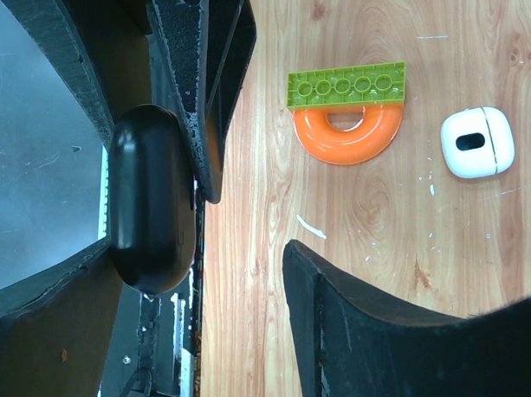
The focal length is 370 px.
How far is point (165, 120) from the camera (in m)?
0.126
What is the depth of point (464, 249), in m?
0.301
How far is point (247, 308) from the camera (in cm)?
37.2
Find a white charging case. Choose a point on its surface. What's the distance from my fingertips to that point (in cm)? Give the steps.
Where the fingertips would meet: at (202, 244), depth ≈ 14.9 cm
White charging case: at (477, 144), depth ≈ 28.1 cm
Forward = object depth − fingertip depth = 28.1 − 14.9 = 13.2 cm
Right of the fingertips ≈ 20.5 cm
Down from the fingertips ≈ -6.0 cm
Distance = √(forward² + right² + down²) = √(13.2² + 20.5² + (-6.0)²) = 25.1 cm
